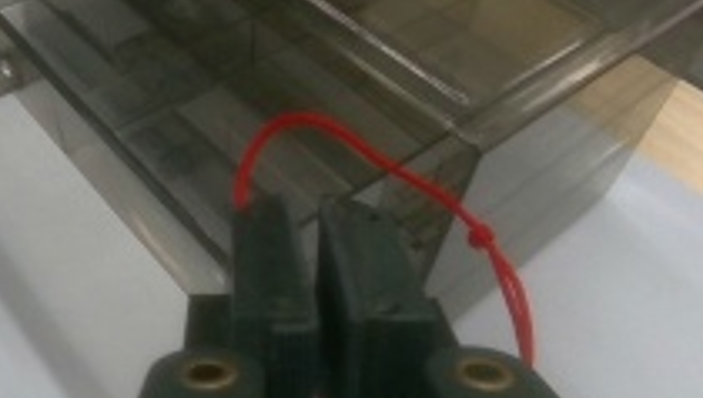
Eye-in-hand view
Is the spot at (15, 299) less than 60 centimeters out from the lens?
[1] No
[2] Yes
2

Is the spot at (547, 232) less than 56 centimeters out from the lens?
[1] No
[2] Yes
2

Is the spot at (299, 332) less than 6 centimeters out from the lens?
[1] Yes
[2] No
2

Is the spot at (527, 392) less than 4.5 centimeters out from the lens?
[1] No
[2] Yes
1

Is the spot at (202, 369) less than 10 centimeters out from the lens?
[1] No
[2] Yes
2

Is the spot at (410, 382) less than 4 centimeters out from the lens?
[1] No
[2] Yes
1

